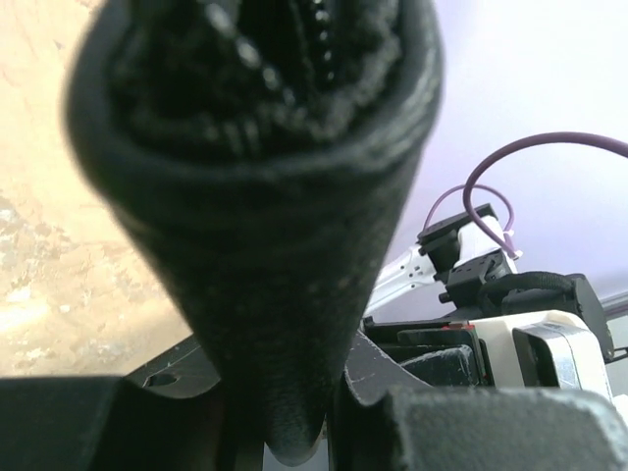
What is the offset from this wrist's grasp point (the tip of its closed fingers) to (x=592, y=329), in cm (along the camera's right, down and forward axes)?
(18.3, 3.4, 9.5)

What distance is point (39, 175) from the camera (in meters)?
0.502

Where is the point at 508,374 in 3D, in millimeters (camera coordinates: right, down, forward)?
(106, 77, 214)

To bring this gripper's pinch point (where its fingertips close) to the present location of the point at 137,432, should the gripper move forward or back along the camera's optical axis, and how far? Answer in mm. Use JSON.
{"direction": "back", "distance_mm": 107}

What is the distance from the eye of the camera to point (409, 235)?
0.860 metres

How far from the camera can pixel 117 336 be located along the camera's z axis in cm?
49.5

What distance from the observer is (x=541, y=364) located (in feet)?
0.613

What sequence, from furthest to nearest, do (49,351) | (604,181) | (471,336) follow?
(604,181)
(49,351)
(471,336)

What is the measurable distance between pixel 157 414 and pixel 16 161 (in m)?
0.587

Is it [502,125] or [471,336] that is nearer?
[471,336]

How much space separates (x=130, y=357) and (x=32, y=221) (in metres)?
0.210

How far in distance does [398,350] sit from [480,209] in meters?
0.370

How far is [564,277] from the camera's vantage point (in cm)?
26.5

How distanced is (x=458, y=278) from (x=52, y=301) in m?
0.458

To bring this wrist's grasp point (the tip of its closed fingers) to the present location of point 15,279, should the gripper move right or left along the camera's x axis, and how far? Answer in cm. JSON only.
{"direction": "left", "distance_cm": 33.7}

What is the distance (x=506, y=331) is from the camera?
217 mm

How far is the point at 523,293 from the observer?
0.914 ft

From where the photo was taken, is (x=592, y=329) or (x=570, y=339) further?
(x=592, y=329)

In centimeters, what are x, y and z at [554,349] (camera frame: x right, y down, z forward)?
(11.0, 5.2, 17.8)

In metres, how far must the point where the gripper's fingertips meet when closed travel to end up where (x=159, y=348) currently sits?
0.466

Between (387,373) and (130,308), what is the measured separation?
537 millimetres

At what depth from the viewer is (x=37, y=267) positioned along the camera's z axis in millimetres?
451

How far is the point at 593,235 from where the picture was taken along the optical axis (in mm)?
717

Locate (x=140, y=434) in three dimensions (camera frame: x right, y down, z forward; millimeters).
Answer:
(-20, 22, 42)

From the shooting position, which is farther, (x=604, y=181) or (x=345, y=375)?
(x=604, y=181)

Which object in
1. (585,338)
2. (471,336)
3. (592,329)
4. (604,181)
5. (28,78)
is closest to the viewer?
(585,338)
